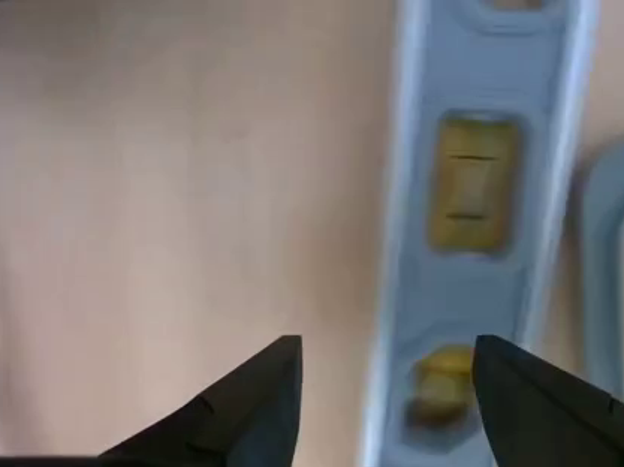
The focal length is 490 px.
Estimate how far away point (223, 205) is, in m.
0.13
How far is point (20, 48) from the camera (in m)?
0.13
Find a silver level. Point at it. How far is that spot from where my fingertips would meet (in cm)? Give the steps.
Where the fingertips would meet: at (399, 359), depth ≈ 11.0 cm
Silver level: at (470, 225), depth ≈ 11.6 cm
Forward = object depth - fingertip depth = 11.6 - 11.0 = 0.6 cm
Right of the fingertips ≈ 1.8 cm
Down from the fingertips ≈ -3.1 cm
Straight-line distance = √(forward² + right² + down²) = √(0.6² + 1.8² + (-3.1)²) = 3.6 cm
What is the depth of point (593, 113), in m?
0.12
